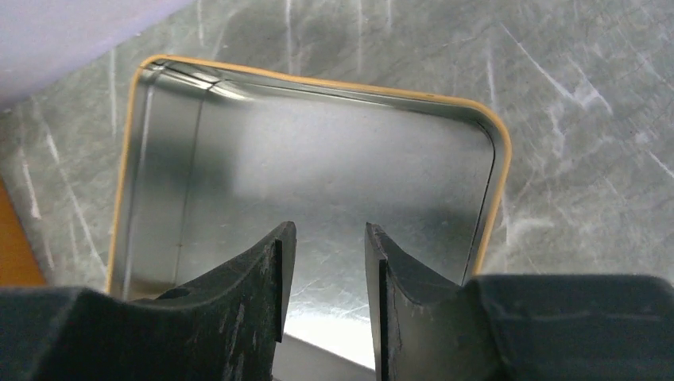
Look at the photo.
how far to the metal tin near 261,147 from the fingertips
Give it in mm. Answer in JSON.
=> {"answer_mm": 93}
